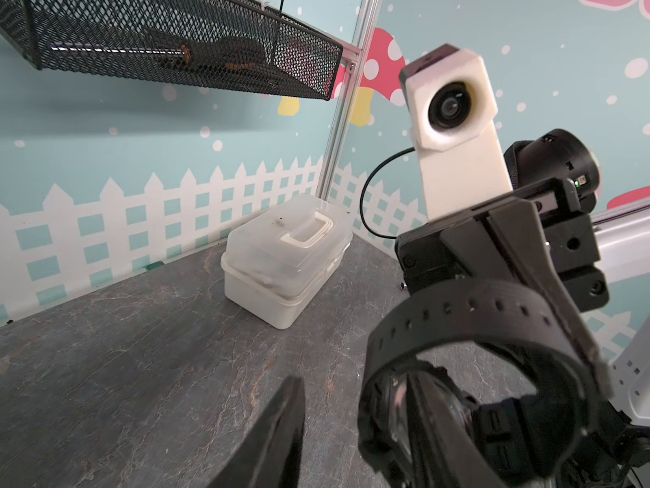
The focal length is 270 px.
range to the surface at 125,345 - 41.1 cm
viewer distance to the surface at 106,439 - 32.7 cm
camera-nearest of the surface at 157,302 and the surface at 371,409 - the surface at 371,409
